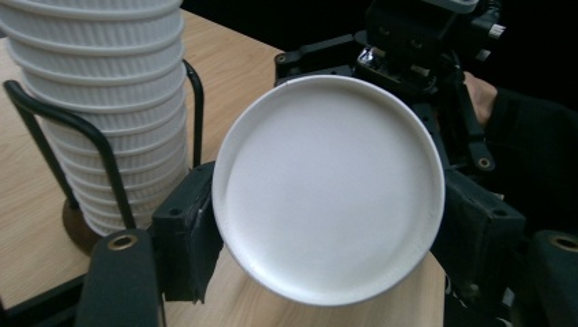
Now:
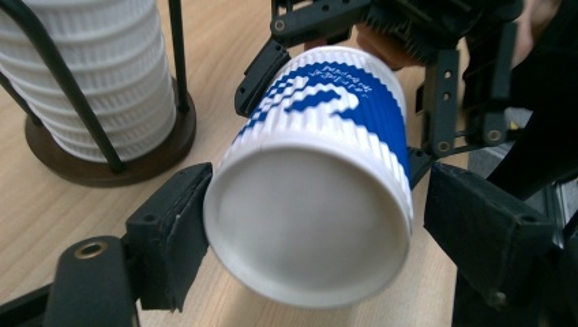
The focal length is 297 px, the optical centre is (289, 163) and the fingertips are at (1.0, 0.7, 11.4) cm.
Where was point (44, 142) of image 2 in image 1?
[76, 223]
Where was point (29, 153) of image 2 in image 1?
[62, 232]
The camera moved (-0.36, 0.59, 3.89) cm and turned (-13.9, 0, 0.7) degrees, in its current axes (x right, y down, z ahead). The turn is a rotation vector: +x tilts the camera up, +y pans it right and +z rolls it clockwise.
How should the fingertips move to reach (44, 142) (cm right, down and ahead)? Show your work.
Match in image 1: (76, 223)
Lens distortion: small
Without the rotation = (76, 223) rotated by (13.9, 0, -0.7) degrees = (81, 153)
Disparity in x = 81 - 44 = 37 px
Pixels from centre = 81 - 289 = -208 px
Depth = (focal length × move right - pixels from centre × move ahead) / disparity = (297 × (-0.36) - (-208) × 3.89) / 37 = (-106.92 - (-809.12)) / 37 = 702.2 / 37 = 19.0 cm
Right of the camera ≈ -15.9 cm
Down from the camera ≈ -1.4 cm
From the fingertips = (right, down, depth) - fingertips = (-15.9, -1.4, 19.0) - (1.0, 0.7, 11.4) = (-16.9, -2.1, 7.6) cm
Between the fingers? no
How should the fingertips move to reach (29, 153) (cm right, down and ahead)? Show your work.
Match in image 1: (62, 232)
Lens distortion: small
Without the rotation = (62, 232) rotated by (13.9, 0, -0.7) degrees = (69, 161)
Disparity in x = 69 - 29 = 40 px
Pixels from centre = 69 - 289 = -220 px
Depth = (focal length × move right - pixels from centre × move ahead) / disparity = (297 × (-0.36) - (-220) × 3.89) / 40 = (-106.92 - (-855.8)) / 40 = 748.88 / 40 = 18.7 cm
Right of the camera ≈ -16.6 cm
Down from the camera ≈ -0.7 cm
From the fingertips = (right, down, depth) - fingertips = (-16.6, -0.7, 18.7) - (1.0, 0.7, 11.4) = (-17.6, -1.4, 7.3) cm
Between the fingers? no
